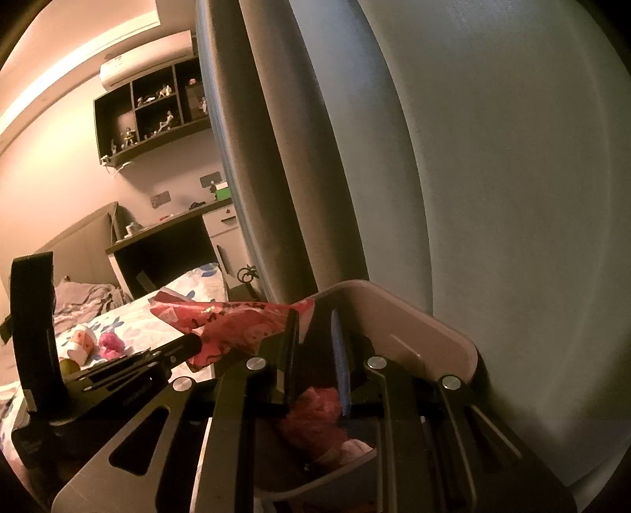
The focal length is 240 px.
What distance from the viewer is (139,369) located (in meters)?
0.102

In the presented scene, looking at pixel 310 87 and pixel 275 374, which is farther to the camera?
pixel 310 87

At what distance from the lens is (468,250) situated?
160 mm

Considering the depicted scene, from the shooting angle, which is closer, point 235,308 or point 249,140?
point 235,308

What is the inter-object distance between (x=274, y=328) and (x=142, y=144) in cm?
189.9

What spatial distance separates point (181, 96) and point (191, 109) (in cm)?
14.3

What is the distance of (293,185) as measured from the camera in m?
0.335

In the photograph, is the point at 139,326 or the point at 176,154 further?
the point at 176,154

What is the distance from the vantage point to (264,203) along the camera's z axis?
0.354 m

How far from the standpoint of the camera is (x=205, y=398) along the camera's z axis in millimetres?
66

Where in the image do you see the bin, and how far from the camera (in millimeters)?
(414,316), 252 millimeters

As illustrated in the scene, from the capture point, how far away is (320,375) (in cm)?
36.4

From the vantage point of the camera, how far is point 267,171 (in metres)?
0.341

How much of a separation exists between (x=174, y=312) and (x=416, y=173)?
0.229 meters

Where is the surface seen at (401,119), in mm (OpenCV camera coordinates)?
(72, -114, 168)

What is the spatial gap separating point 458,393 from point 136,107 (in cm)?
212.1

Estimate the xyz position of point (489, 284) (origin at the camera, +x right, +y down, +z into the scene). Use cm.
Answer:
(13.2, 2.0, 14.8)

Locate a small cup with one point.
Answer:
[81, 343]

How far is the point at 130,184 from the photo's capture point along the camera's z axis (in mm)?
1546
